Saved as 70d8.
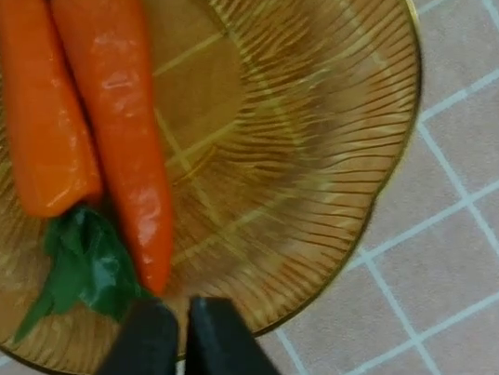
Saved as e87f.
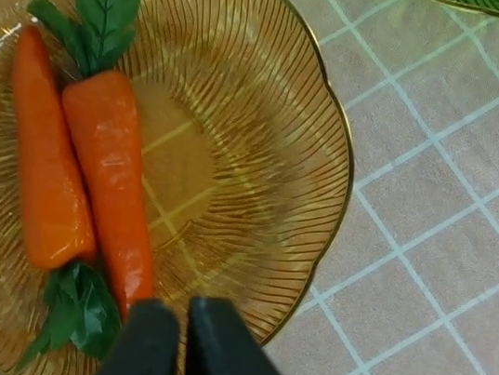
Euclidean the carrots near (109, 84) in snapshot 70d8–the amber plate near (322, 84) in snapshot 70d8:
9.2 centimetres
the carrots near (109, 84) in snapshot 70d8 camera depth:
34.7 centimetres
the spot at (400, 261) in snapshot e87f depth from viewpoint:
44.8 centimetres
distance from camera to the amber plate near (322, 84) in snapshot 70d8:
36.7 centimetres
